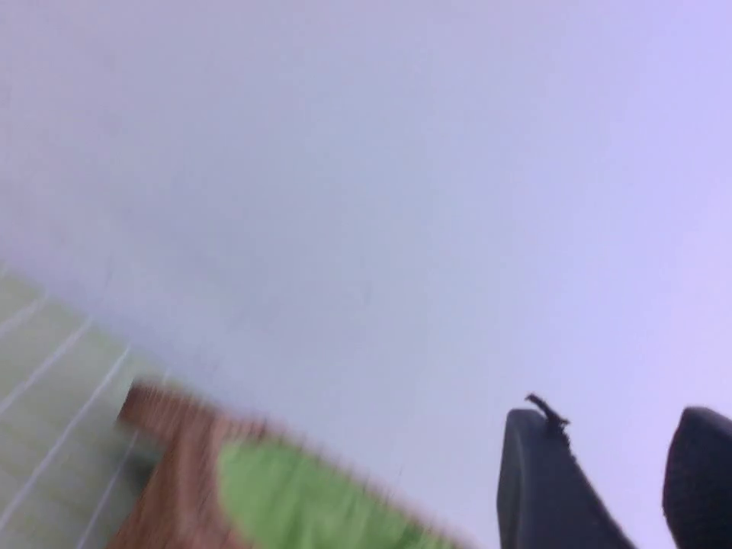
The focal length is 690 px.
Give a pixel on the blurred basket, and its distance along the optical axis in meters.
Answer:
(182, 473), 0.310 meters

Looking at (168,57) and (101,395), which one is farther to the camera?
(168,57)

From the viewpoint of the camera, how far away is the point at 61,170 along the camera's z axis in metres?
0.63

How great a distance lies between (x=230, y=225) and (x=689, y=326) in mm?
441

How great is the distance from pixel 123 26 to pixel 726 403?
66.0 centimetres

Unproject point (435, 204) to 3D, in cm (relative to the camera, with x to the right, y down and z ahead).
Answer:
(6.3, -6.4, 63.4)

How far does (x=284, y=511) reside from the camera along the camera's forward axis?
34.6 centimetres

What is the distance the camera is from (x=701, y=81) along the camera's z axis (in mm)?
592

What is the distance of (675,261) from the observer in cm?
64.1

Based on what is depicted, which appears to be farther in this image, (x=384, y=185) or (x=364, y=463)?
(x=364, y=463)

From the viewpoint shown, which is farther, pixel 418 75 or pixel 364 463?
pixel 364 463

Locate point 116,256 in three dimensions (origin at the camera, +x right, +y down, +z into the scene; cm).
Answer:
(-23.9, -1.7, 65.4)

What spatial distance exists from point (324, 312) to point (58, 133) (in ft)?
0.97

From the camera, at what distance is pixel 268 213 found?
640 millimetres

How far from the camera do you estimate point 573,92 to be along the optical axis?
598mm

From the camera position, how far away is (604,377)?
676 millimetres

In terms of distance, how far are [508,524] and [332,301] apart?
1.827ft

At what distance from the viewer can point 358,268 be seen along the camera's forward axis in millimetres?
652
